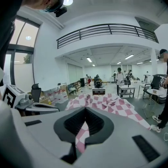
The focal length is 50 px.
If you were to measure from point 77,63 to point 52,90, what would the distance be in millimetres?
4267

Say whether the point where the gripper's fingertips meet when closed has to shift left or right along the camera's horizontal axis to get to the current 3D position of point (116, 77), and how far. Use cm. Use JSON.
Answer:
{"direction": "right", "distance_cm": 175.4}

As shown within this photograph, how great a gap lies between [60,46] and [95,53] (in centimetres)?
238.0

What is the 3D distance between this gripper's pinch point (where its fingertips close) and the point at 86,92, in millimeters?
4039

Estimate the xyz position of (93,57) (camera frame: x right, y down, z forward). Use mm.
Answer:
(834, -2293, 3987)

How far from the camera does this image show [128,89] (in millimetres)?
1665

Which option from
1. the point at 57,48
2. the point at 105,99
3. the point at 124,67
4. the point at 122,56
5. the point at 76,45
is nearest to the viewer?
the point at 105,99

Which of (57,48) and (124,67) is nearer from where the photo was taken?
(57,48)

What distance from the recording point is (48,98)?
1583 mm

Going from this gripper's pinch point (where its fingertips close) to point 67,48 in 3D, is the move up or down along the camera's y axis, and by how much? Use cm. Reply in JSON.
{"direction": "up", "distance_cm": 184.5}

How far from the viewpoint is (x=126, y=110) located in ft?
1.202

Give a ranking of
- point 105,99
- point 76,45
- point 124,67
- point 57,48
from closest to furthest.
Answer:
point 105,99 < point 76,45 < point 57,48 < point 124,67

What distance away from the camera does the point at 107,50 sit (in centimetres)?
263.8

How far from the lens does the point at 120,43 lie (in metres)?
1.365

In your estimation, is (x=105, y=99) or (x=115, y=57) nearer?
(x=105, y=99)

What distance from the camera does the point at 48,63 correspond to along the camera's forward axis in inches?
90.29

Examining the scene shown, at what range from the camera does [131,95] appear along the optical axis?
2022mm

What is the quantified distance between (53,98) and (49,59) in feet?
6.815

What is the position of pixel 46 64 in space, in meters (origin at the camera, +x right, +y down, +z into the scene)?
(-1.972, -1.035, 2.177)

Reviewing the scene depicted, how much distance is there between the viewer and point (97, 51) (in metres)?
2.883

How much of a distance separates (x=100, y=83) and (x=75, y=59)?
11.549 feet

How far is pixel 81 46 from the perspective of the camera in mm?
1903

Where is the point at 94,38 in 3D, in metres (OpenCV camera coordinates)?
(0.420, -1.959, 1.631)

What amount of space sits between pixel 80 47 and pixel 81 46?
8.7cm

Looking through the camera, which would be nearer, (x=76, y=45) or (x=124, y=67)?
(x=76, y=45)

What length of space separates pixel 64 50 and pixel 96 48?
176.1 cm

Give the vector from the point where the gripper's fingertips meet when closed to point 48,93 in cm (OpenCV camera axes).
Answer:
(-153.7, 39.0, 181.6)
